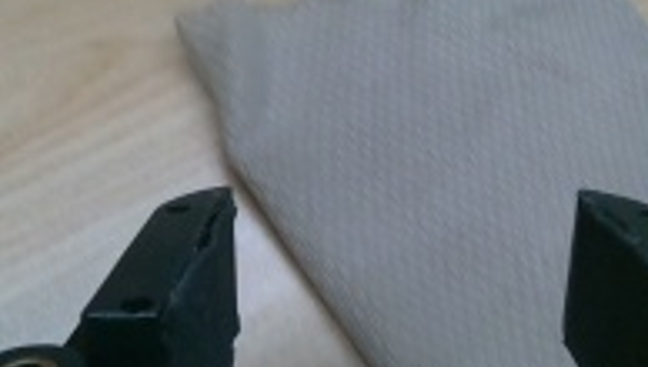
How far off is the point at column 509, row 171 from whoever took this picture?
0.169 meters

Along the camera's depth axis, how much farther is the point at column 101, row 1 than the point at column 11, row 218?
0.033 meters

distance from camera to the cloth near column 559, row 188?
0.169 meters

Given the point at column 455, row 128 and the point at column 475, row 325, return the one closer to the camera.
The point at column 475, row 325

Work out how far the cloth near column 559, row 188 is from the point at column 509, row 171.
0.012 meters

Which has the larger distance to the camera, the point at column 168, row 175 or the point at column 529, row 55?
The point at column 529, row 55

